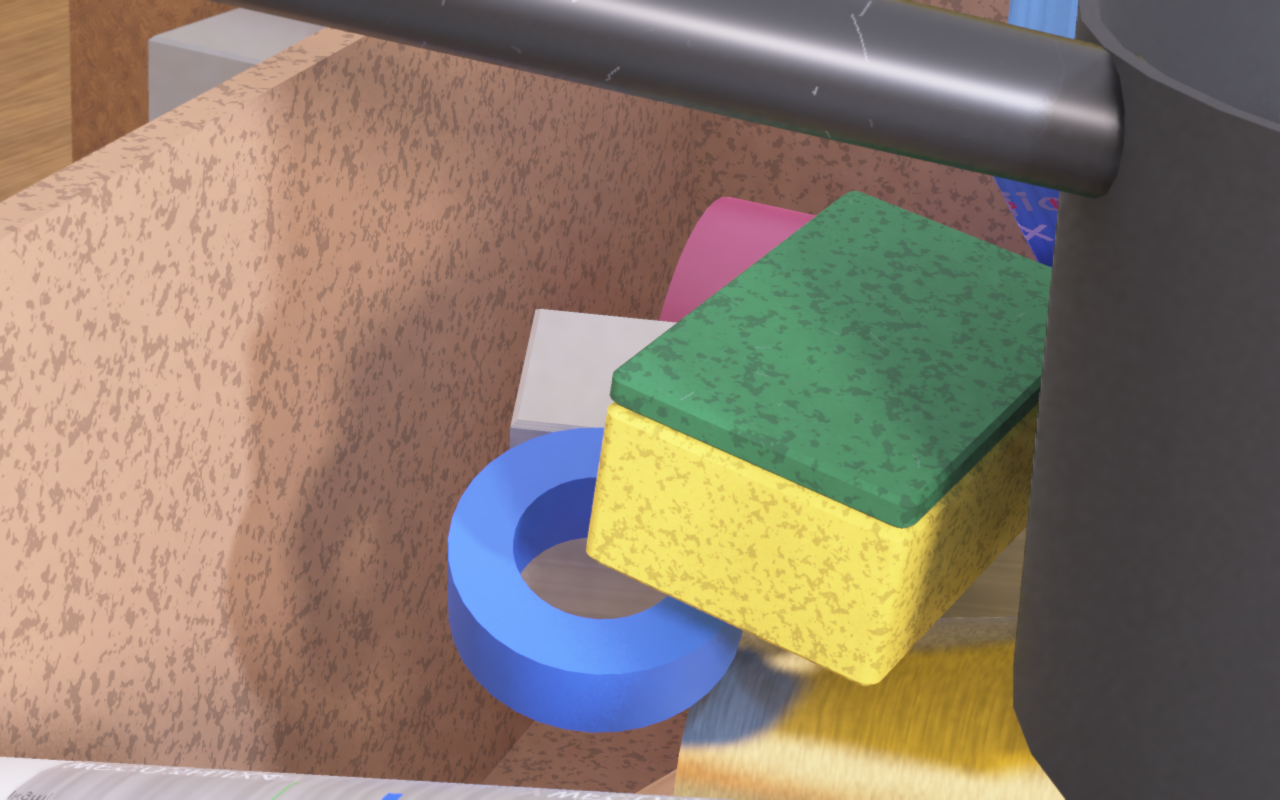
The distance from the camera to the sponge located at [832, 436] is 49.0 cm.
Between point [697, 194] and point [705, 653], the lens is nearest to point [705, 653].
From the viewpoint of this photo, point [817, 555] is 49.0 cm away.
